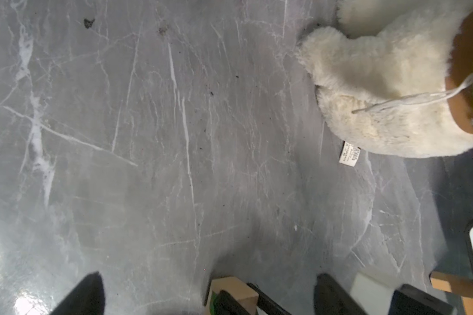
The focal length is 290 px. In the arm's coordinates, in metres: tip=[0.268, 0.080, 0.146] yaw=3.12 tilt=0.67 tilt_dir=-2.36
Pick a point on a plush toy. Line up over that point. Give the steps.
Plush toy: pixel (446, 68)
Spot straight below the gripper: (127, 197)
Error right in the picture ≈ 0.181 m
Error up in the picture ≈ 0.083 m
Picture right, in the arm's axes = (cos(yaw), sin(yaw)) = (cos(3.12), sin(3.12)) = (-1.000, 0.022)
Picture up, in the arm's axes = (-sin(yaw), cos(yaw)) = (-0.022, -1.000)
Move = error right × picture right + error up × picture up = 0.181 × (-1.000, 0.022) + 0.083 × (-0.022, -1.000) = (-0.183, -0.079) m
Goal = tip + move = (0.268, 0.080) + (-0.183, -0.079) = (0.085, 0.001) m
Distance to move = √((-0.183)² + (-0.079)²) = 0.199 m
Already lined up (within 0.02 m)? 0.199 ≥ 0.02, so no
